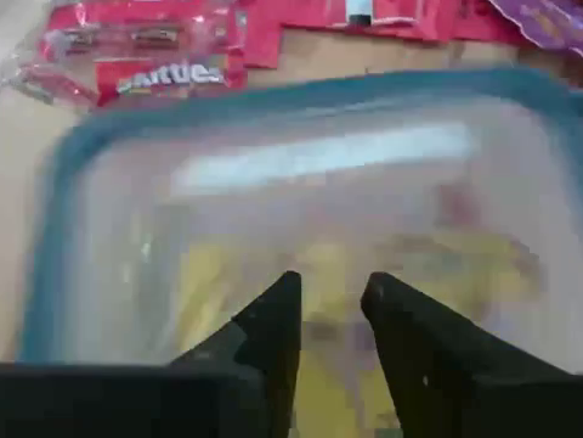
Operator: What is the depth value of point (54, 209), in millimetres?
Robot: Roughly 199 millimetres
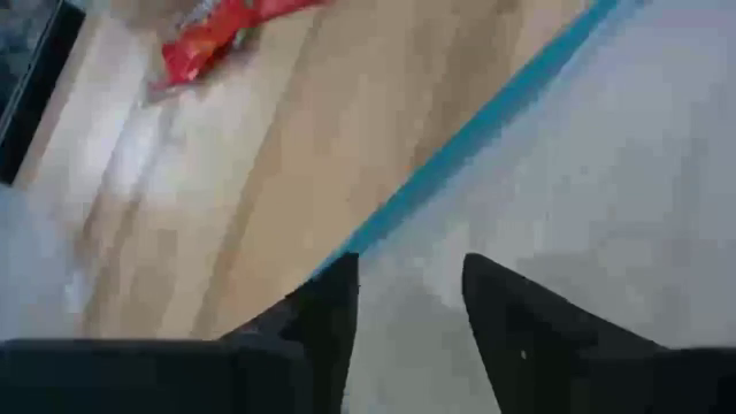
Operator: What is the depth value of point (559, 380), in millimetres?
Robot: Roughly 60 millimetres
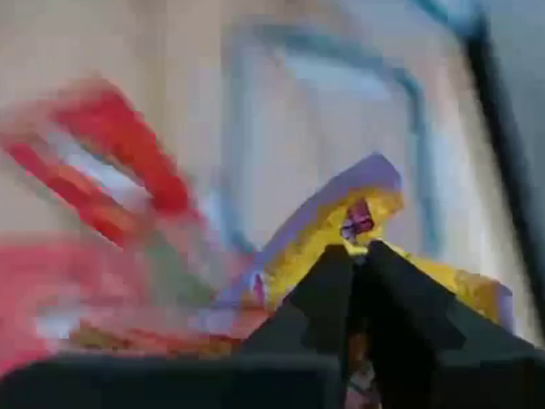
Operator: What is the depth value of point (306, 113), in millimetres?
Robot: Roughly 312 millimetres
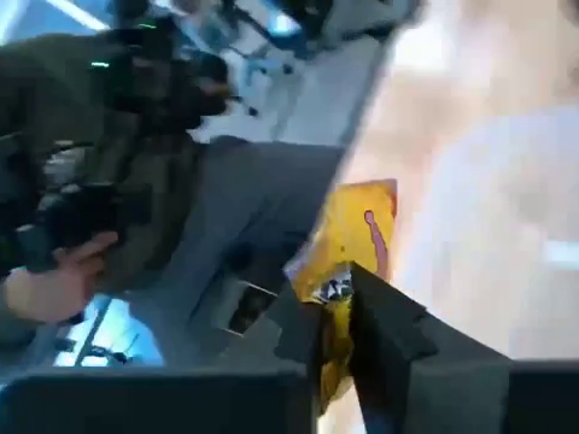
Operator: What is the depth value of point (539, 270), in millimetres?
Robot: Roughly 200 millimetres
